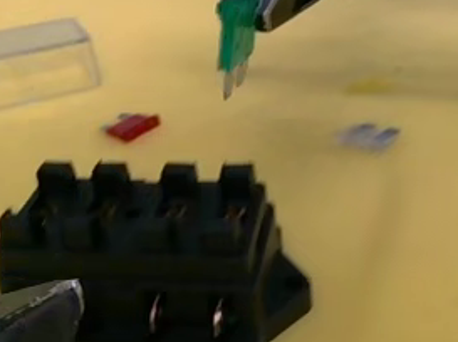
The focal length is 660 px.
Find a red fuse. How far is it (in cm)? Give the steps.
Location: (133, 126)
Edges: (106, 128), (155, 128)
Apparent span = 155 - 106 = 49 px
Real span ≈ 1.9 cm
Depth = focal length · real span / apparent span = 660 · 1.9 / 49 = 25.6 cm
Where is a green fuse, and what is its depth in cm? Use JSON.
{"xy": [237, 10], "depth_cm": 13.2}
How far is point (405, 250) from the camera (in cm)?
18.2
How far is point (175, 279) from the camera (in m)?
0.149
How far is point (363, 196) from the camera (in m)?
0.208
